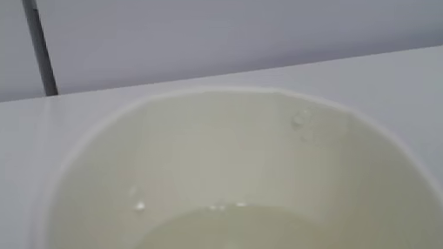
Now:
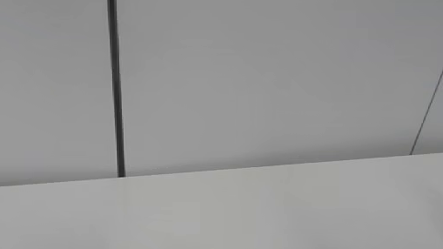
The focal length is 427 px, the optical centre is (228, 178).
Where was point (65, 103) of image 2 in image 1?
out of view
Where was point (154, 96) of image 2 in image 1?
out of view
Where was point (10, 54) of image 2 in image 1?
out of view
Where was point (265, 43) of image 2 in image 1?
out of view
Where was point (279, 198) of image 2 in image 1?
[312, 94]
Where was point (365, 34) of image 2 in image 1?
out of view
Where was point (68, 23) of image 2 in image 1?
out of view
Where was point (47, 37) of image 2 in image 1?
out of view
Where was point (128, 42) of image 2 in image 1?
out of view
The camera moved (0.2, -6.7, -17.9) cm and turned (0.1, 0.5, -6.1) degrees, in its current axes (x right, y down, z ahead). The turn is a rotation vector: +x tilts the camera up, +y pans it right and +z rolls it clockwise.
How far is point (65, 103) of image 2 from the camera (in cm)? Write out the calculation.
In image 1: out of view, so can't triangulate
Estimated depth ≈ 40.5 cm
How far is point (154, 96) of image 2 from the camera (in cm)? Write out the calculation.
In image 1: out of view, so can't triangulate
Estimated depth ≈ 42.4 cm
